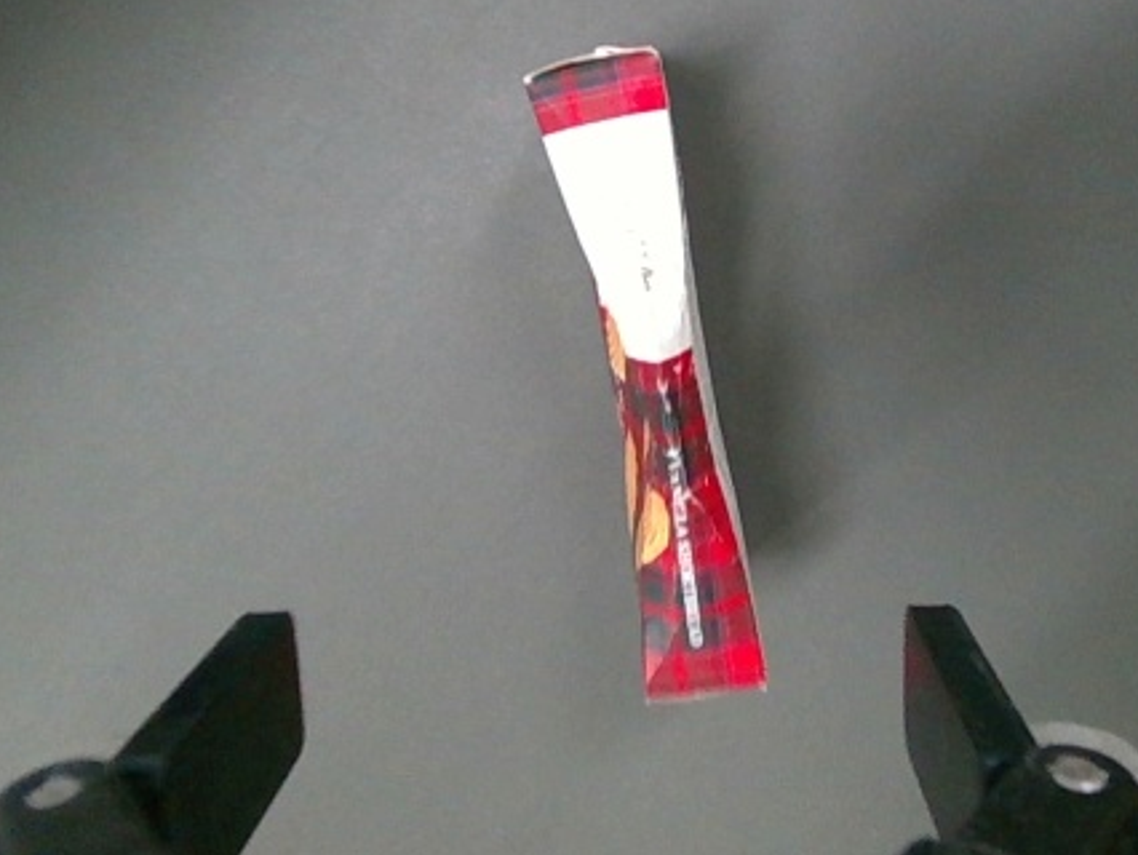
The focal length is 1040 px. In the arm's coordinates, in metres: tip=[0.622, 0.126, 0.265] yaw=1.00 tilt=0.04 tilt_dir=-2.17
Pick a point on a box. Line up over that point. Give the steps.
Box: pixel (658, 463)
Where the gripper would land: (647, 379)
Offset right in the image ≈ 0.003 m
Offset up in the image ≈ -0.028 m
Image right, in the arm's axes = (cos(yaw), sin(yaw)) = (cos(1.00), sin(1.00)) = (0.540, 0.841)
Image up, in the arm's axes = (-sin(yaw), cos(yaw)) = (-0.841, 0.540)
Move = offset right · image right + offset up · image up = 0.003 · (0.540, 0.841) + (-0.028) · (-0.841, 0.540) = (0.025, -0.013) m
Goal = tip + move = (0.622, 0.126) + (0.025, -0.013) = (0.647, 0.113) m
Distance to move = √(0.025² + (-0.013)²) = 0.028 m
Lined up to begin with (within 0.02 m)? 0.028 ≥ 0.02, so no
